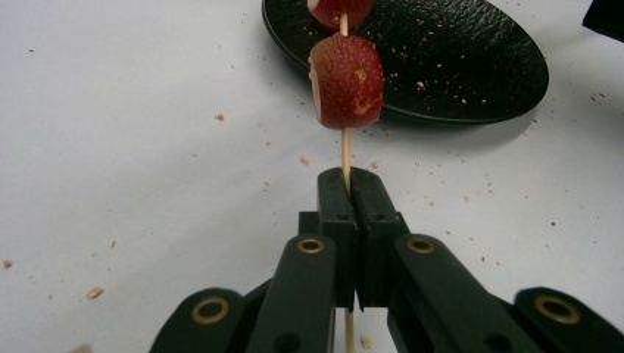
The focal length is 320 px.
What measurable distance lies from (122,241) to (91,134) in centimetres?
6.5

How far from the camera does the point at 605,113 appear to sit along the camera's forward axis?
0.242 metres

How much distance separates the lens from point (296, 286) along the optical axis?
0.060 m

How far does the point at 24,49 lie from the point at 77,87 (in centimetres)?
4.8

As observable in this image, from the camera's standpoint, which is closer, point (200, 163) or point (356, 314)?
point (356, 314)

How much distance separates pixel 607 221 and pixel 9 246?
28.5 cm

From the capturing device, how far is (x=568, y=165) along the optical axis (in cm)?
20.1

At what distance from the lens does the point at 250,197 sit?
0.151 meters

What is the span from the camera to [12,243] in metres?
0.123

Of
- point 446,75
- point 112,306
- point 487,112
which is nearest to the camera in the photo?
point 112,306

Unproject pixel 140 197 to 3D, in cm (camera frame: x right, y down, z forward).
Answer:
(-7.7, 0.9, 14.2)

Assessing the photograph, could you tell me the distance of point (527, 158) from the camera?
0.651 feet

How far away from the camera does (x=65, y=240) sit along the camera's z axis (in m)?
0.126

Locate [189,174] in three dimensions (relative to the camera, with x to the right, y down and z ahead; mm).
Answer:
(-59, -1, 154)

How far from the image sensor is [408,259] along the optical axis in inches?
2.61

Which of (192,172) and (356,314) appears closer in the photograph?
(356,314)

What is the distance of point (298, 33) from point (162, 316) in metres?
0.182
